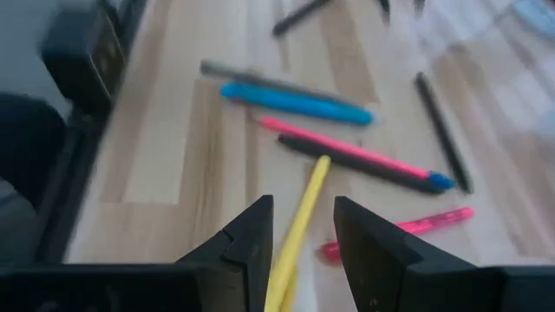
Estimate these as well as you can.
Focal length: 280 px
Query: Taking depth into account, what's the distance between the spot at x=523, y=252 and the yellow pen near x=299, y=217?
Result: Just about 19.2 centimeters.
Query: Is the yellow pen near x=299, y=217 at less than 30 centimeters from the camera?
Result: yes
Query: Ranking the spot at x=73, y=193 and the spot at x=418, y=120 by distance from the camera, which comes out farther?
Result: My answer is the spot at x=418, y=120.
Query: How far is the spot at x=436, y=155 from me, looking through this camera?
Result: The depth is 26.0 centimeters.
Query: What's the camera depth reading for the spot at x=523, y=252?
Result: I'd estimate 22.7 centimeters.
